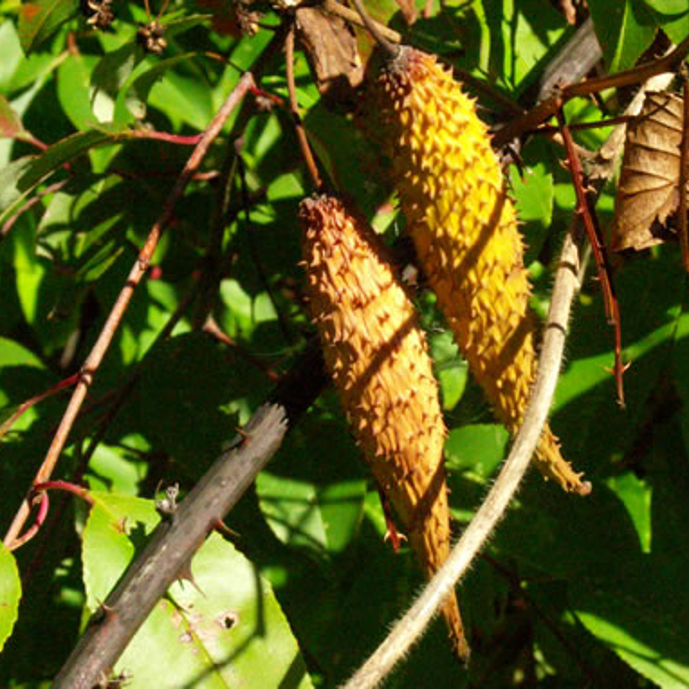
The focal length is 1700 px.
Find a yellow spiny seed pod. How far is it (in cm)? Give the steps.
Position in the image: (383, 376)
Edge pixels: (325, 195), (466, 657)
Size in pixels = √((466 − 325)² + (657 − 195)²) = 483 px
True size ≈ 9.6 cm
Depth = focal length × true size ÷ size in pixels = 1700 × 9.6 ÷ 483 = 33.8 cm
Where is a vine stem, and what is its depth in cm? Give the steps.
Position in the image: (127, 300)
Edge pixels: (4, 542), (246, 73)
Size in pixels = √((246 − 4)² + (542 − 73)²) = 528 px
True size ≈ 11.8 cm
Depth = focal length × true size ÷ size in pixels = 1700 × 11.8 ÷ 528 = 38.0 cm
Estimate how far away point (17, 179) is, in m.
0.405
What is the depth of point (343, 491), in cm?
40.1
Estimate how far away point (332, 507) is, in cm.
40.0
